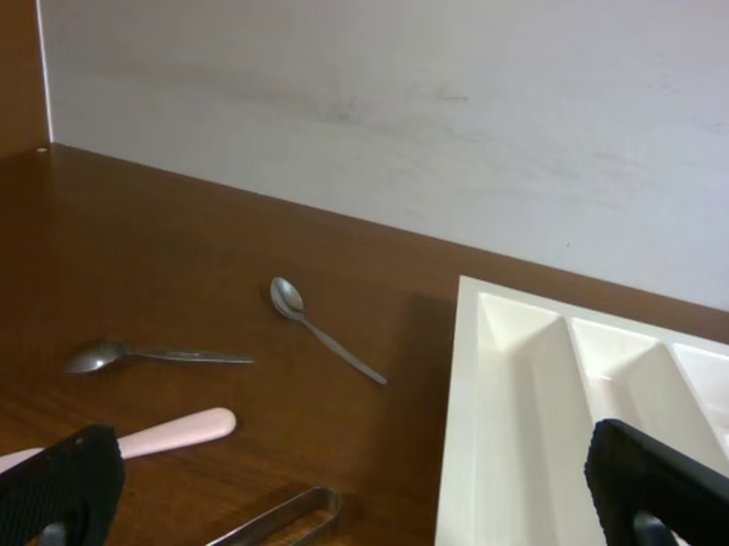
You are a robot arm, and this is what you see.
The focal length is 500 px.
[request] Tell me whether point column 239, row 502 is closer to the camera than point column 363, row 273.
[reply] Yes.
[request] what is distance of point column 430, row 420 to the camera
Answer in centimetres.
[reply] 34.7
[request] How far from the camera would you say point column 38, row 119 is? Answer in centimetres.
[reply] 67.2
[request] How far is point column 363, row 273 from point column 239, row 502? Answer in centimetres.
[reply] 28.5
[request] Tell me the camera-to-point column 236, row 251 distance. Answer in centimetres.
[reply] 51.1
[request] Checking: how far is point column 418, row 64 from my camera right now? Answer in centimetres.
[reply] 53.9
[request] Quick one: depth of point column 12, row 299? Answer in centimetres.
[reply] 38.3
